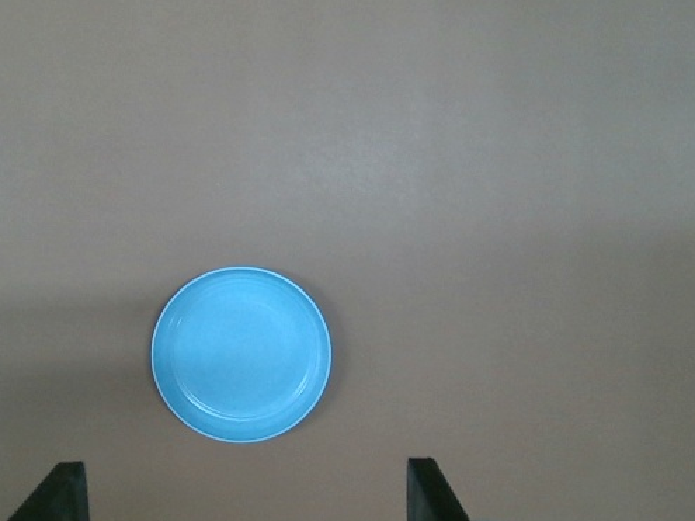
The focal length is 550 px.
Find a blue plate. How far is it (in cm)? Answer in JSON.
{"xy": [240, 354], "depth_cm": 61.5}
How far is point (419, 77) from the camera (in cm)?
59.6
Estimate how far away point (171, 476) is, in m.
0.630
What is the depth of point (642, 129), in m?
0.607
